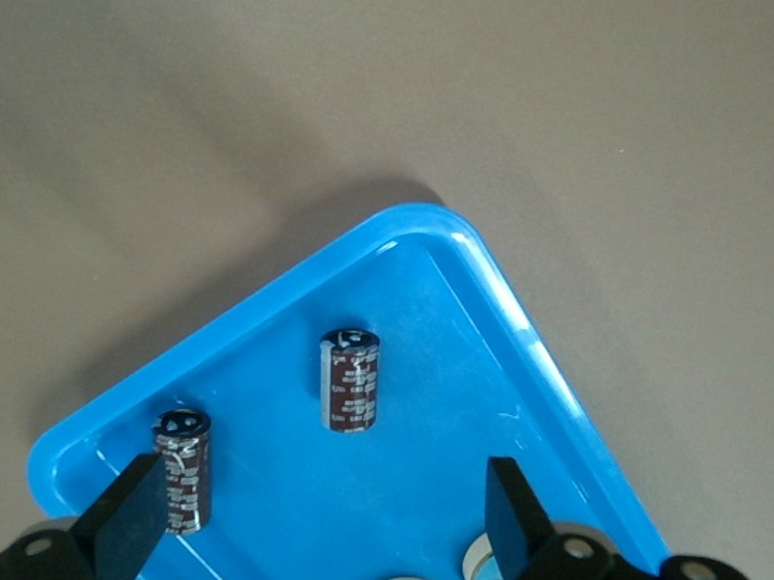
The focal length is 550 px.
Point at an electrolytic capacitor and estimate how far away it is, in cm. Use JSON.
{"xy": [180, 429], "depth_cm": 27.8}
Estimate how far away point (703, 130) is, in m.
0.269
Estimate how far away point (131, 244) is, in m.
0.272
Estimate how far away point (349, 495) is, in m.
0.320
